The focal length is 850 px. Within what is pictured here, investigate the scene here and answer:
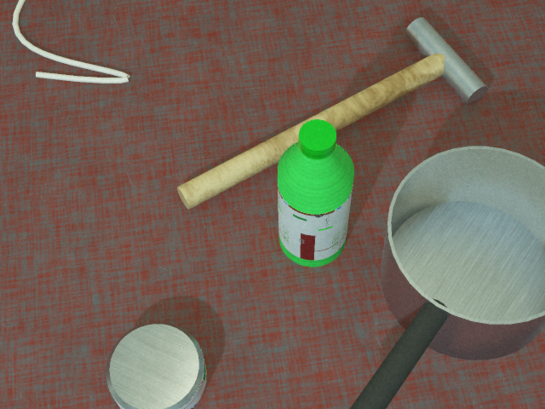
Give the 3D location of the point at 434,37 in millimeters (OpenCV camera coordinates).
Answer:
(174, -179, 914)

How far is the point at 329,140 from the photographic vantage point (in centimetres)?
67.3

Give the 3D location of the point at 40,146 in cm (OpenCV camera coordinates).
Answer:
(-24.1, -6.0, 88.7)

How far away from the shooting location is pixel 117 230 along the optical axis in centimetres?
83.8

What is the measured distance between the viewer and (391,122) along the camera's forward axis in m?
0.894

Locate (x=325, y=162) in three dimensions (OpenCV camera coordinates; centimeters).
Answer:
(4.3, -3.4, 68.8)

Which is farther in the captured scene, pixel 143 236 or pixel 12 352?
pixel 143 236

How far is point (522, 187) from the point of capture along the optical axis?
791 millimetres

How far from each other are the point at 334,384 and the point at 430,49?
37.7 centimetres

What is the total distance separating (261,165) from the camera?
850 mm

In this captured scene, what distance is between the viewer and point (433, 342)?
0.759m

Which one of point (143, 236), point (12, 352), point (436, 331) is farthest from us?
point (143, 236)

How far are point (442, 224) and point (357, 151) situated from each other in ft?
0.386

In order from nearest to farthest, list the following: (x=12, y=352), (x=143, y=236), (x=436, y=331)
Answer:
(x=436, y=331)
(x=12, y=352)
(x=143, y=236)

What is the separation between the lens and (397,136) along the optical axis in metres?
0.885

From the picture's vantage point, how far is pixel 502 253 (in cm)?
81.4

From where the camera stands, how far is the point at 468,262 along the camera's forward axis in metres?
0.810

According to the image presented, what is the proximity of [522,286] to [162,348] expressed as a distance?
0.337m

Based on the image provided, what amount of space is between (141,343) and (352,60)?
0.393m

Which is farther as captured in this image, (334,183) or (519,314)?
(519,314)

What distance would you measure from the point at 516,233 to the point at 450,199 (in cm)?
7.1

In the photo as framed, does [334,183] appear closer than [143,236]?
Yes

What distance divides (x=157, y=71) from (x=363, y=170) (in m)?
0.254
